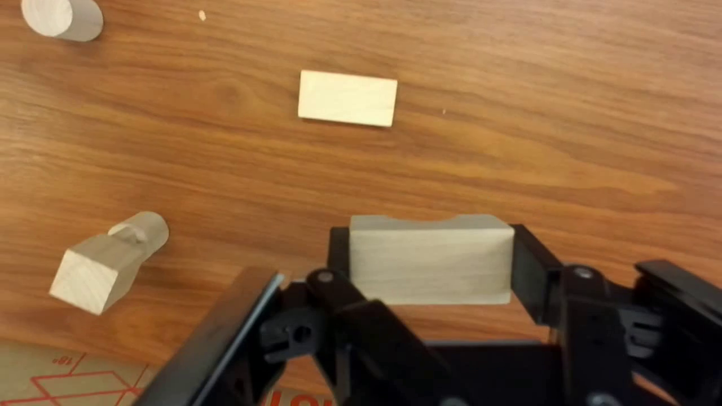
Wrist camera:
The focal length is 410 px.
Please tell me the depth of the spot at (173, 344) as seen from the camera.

Approximately 0.325 m.

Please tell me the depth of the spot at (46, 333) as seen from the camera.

Approximately 0.326 m.

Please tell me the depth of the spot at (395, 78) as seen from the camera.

Approximately 0.269 m.

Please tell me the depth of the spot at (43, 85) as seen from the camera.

Approximately 0.277 m.

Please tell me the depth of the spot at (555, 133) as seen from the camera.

Approximately 0.274 m.

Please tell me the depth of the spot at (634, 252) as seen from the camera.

Approximately 0.292 m.

